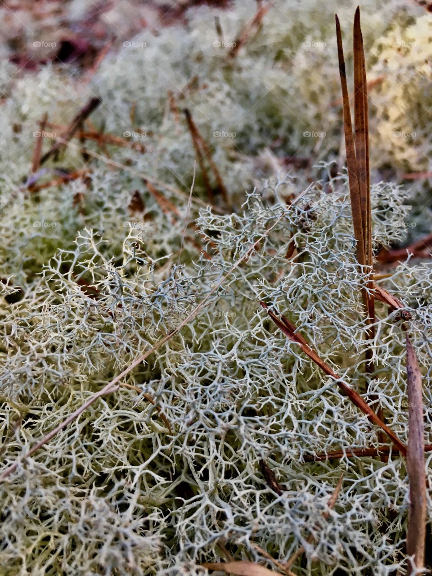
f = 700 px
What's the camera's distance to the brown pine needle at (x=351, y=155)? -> Maybe 12.6 centimetres.
